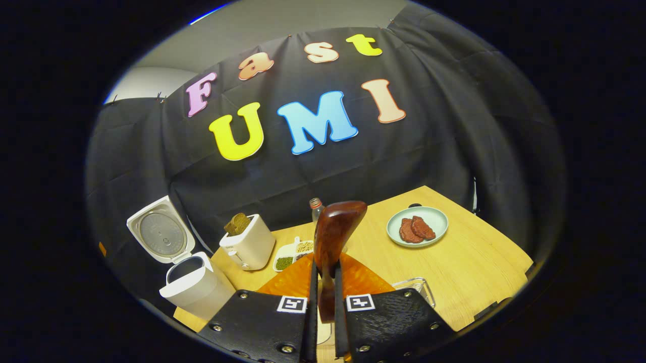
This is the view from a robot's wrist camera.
How far is the point at <296, 288> from me, looking through this camera (cm)?
Answer:
That's 8.1 cm.
How far is the plate at <440, 227> from me, looking through this camera (cm)?
Answer:
That's 39.9 cm.
How far is the toaster at <250, 242> from me, looking through this camera (cm)?
Answer:
That's 47.9 cm.
